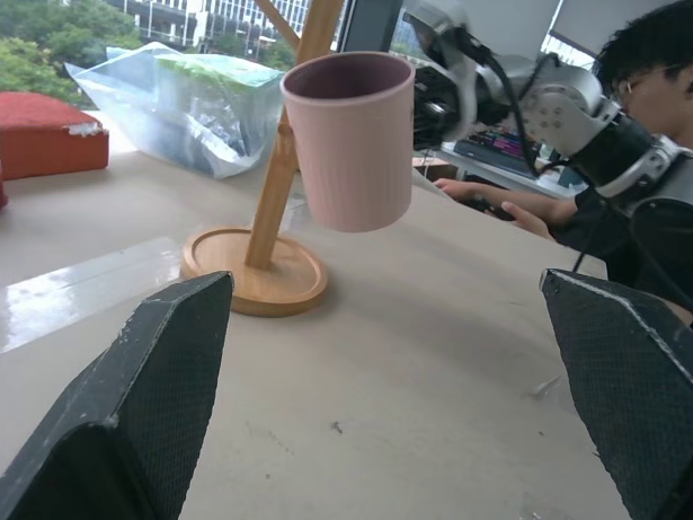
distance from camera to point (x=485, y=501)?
About 23.1 centimeters
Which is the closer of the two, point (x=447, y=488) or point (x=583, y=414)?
Point (x=583, y=414)
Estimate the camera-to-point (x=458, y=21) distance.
About 30.4 centimeters
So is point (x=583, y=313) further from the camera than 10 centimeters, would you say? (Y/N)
N
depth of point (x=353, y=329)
About 33.7 centimeters
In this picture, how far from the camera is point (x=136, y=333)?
About 6.7 centimeters
